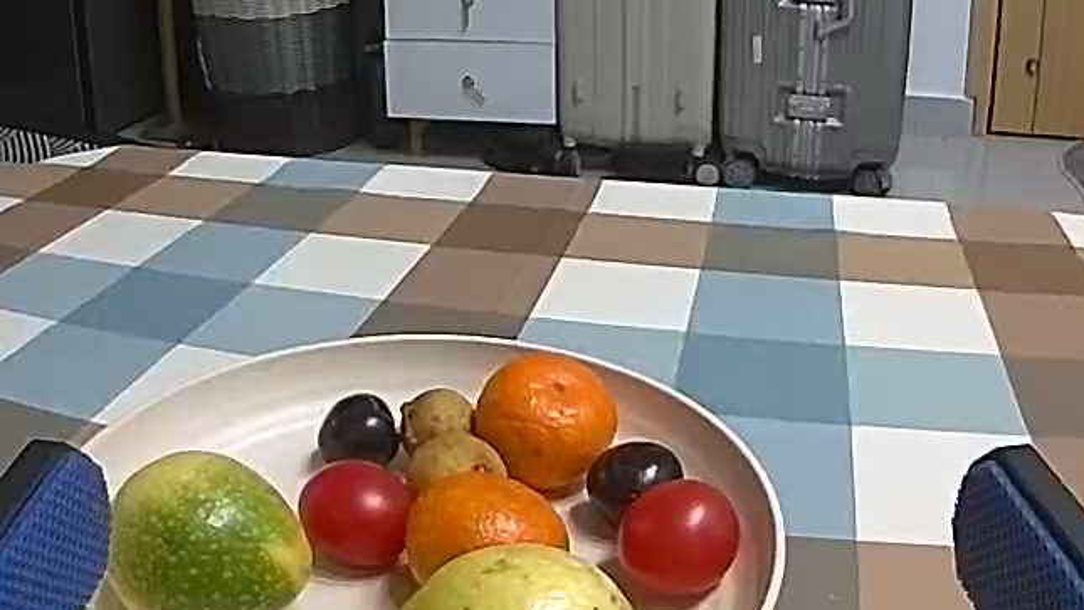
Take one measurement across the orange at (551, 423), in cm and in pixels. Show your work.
Actual size: about 4.3 cm
Opposite edges: (497, 369), (591, 463)
Apparent size = sqrt((591 - 497)^2 + (463 - 369)^2) = 133 px
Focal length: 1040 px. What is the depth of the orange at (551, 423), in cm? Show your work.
Distance from the camera = focal length * actual size / apparent size = 1040 * 4.3 / 133 = 33.6 cm
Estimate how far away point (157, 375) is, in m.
0.410
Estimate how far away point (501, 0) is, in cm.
221.7
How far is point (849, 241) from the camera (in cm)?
55.3
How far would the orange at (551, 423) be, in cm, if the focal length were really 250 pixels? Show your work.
Distance from the camera = focal length * actual size / apparent size = 250 * 4.3 / 133 = 8.1 cm
